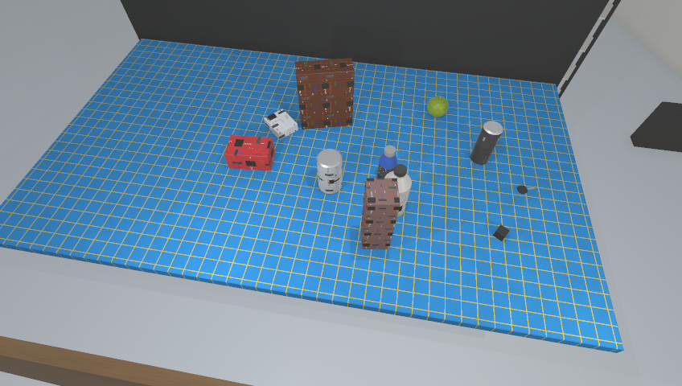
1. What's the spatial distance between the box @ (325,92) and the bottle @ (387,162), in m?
0.284m
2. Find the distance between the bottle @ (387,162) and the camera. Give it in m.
0.969m
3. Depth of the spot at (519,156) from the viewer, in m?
1.115m
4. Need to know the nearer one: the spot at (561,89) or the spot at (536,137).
The spot at (536,137)
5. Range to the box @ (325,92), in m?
1.066m
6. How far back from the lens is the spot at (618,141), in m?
2.310m
